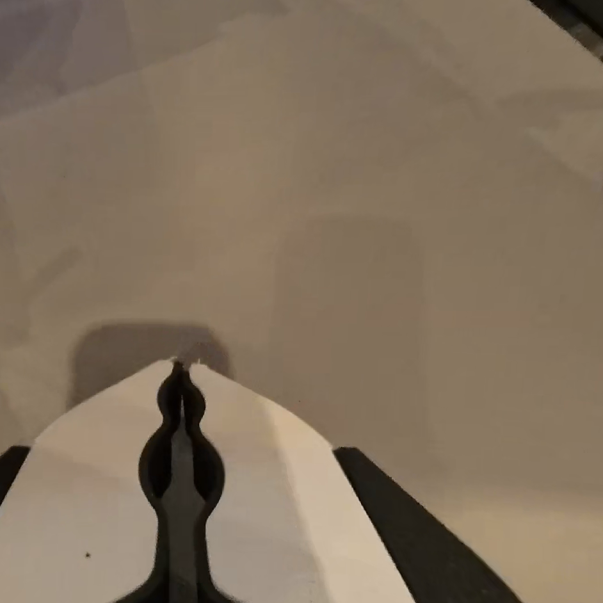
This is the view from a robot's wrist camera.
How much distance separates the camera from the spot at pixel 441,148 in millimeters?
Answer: 240
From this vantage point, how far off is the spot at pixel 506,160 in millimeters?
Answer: 246
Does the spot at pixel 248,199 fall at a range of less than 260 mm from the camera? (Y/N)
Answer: Y
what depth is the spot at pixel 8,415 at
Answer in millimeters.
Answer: 130
